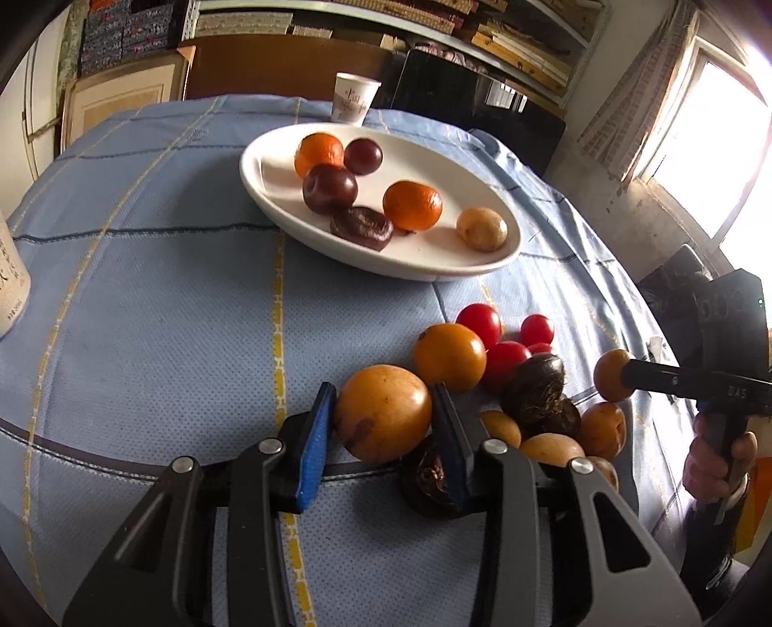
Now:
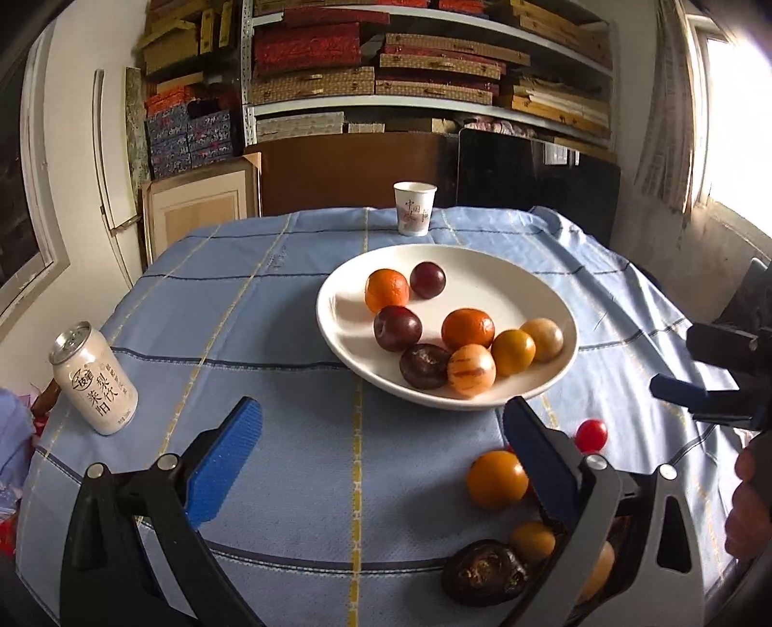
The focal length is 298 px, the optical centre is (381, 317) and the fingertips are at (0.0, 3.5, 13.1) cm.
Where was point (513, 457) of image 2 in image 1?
[468, 331]
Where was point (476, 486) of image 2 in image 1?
[426, 363]
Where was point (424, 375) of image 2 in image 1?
[360, 234]
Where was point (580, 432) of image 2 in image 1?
[526, 325]
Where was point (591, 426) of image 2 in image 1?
[538, 320]
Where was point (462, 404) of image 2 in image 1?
[405, 263]
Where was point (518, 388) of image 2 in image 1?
[462, 265]
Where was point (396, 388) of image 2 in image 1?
[329, 241]
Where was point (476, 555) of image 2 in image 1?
[437, 453]
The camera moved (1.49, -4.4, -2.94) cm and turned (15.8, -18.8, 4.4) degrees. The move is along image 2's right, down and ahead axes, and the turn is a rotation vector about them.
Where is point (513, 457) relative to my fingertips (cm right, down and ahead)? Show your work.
In image 1: (468, 331)
Lens distortion: too large to triangulate
Depth ≈ 14.9 cm
Right of the camera ≈ 7.7 cm
Down from the camera ≈ 8.3 cm
Offset = (right, down, depth) - fingertips = (7.7, 8.3, 14.9) - (0.0, 3.5, 13.1) = (7.7, 4.8, 1.8) cm
If I closed now, would that point be between the fingertips? no
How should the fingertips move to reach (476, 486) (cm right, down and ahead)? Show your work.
In image 1: (426, 363)
Lens distortion: too large to triangulate
Depth ≈ 14.5 cm
Right of the camera ≈ 5.4 cm
Down from the camera ≈ 9.7 cm
Offset = (right, down, depth) - fingertips = (5.4, 9.7, 14.5) - (0.0, 3.5, 13.1) = (5.4, 6.2, 1.4) cm
If I closed now, would that point be between the fingertips? no
